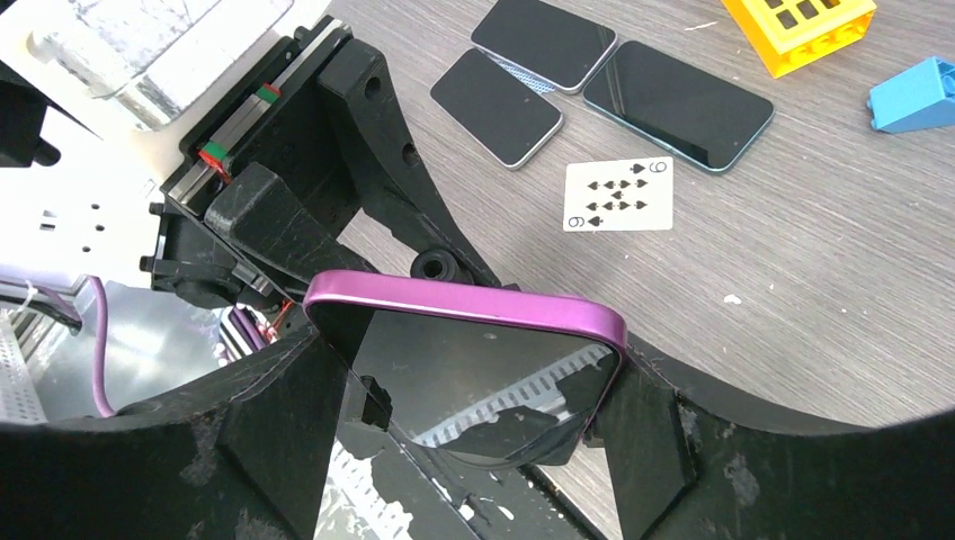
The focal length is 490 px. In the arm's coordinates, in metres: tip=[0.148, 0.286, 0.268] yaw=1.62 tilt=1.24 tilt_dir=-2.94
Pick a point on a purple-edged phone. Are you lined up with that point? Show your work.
Purple-edged phone: pixel (492, 360)
Going straight down, the gripper lands at: (470, 326)
Gap right in the picture ≈ 0.019 m
Gap up in the picture ≈ -0.015 m
Picture right, in the arm's axes = (cos(yaw), sin(yaw)) = (cos(1.62), sin(1.62)) = (-0.049, 0.999)
Picture up, in the arm's axes = (-sin(yaw), cos(yaw)) = (-0.999, -0.049)
Move = gap right × picture right + gap up × picture up = 0.019 × (-0.049, 0.999) + (-0.015) × (-0.999, -0.049) = (0.014, 0.020) m
Goal = tip + move = (0.148, 0.286) + (0.014, 0.020) = (0.162, 0.306) m
Distance to move = √(0.014² + 0.020²) = 0.024 m
Lined up (within 0.02 m)? 0.024 ≥ 0.02, so no
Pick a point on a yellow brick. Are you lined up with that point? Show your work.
Yellow brick: pixel (794, 36)
Going straight down, the gripper lands at: (470, 326)
Gap right in the picture ≈ 0.161 m
Gap up in the picture ≈ 0.244 m
Picture right, in the arm's axes = (cos(yaw), sin(yaw)) = (cos(1.62), sin(1.62)) = (-0.049, 0.999)
Picture up, in the arm's axes = (-sin(yaw), cos(yaw)) = (-0.999, -0.049)
Move = gap right × picture right + gap up × picture up = 0.161 × (-0.049, 0.999) + 0.244 × (-0.999, -0.049) = (-0.252, 0.149) m
Goal = tip + move = (0.148, 0.286) + (-0.252, 0.149) = (-0.104, 0.435) m
Distance to move = √((-0.252)² + 0.149²) = 0.293 m
Lined up (within 0.02 m)? 0.293 ≥ 0.02, so no
